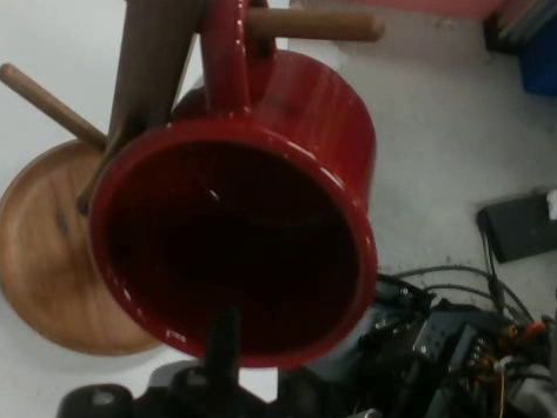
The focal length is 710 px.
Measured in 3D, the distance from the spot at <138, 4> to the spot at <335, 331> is 0.128 meters.
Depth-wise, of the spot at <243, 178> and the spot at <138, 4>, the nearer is the spot at <138, 4>.
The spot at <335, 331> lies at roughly 0.252 meters from the camera.
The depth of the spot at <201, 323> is 0.277 meters.
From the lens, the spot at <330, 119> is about 0.249 meters away.
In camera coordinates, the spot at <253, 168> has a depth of 0.319 meters.
